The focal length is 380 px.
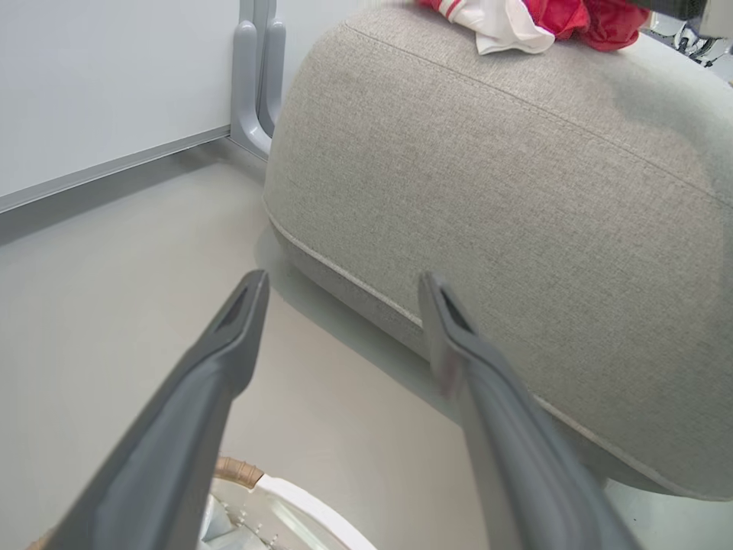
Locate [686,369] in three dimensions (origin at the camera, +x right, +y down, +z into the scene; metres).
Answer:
(0.235, 0.069, 0.285)

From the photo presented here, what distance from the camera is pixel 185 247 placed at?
1.641 ft

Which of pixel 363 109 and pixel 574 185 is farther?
pixel 363 109

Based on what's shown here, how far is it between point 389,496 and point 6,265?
0.508 meters

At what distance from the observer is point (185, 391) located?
0.217 ft

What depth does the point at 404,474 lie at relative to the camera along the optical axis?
0.396m

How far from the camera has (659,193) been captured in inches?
10.26

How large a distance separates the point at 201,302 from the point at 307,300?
139mm

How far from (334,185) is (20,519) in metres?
0.384

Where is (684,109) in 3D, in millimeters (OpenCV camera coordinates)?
(245, -127, 291)

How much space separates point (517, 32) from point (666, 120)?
12.7 centimetres

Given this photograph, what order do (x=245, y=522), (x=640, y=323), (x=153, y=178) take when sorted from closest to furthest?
(x=245, y=522)
(x=640, y=323)
(x=153, y=178)

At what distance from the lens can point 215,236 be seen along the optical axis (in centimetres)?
53.5

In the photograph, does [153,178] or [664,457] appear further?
[153,178]

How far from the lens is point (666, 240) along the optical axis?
0.262m

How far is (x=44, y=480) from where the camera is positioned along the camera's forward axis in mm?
284

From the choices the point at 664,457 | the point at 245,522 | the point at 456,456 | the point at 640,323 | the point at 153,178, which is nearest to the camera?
the point at 245,522

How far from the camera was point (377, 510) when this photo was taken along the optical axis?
1.194 ft

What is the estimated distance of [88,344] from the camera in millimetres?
370

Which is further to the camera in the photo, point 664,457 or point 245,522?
point 664,457

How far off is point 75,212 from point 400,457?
1.748ft

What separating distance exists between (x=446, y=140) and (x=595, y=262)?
14.0 cm

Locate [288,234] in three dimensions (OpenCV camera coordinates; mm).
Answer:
(-88, -47, 413)
